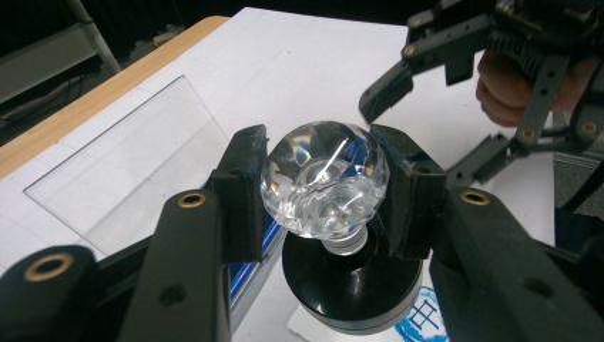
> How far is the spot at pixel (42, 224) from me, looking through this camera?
27.9 cm
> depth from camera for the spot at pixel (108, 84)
46.9 cm
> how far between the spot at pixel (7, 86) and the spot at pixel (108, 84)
129.3 cm
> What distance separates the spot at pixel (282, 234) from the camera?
24.4 cm
